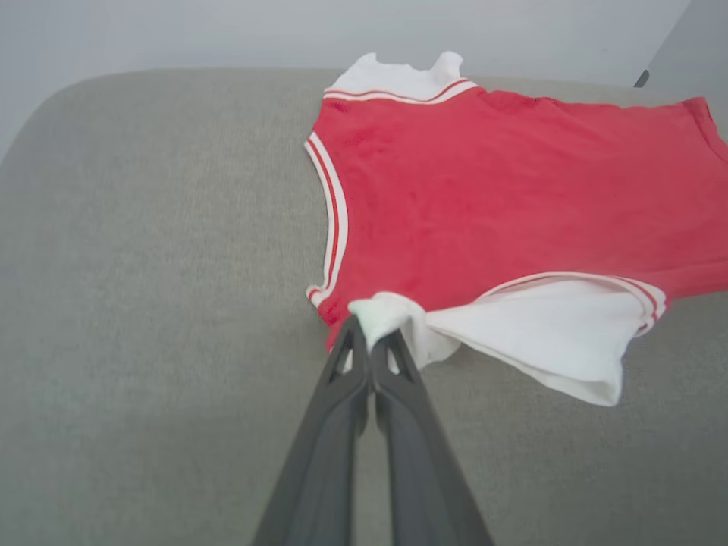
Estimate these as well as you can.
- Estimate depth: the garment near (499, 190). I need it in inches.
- Roughly 12.2 in.
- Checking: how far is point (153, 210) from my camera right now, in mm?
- Roughly 300 mm.
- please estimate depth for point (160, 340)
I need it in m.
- Roughly 0.249 m.
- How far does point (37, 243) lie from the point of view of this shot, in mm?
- Roughly 288 mm.
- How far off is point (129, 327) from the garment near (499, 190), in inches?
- Roughly 11.8 in.
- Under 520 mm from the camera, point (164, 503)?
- Yep.
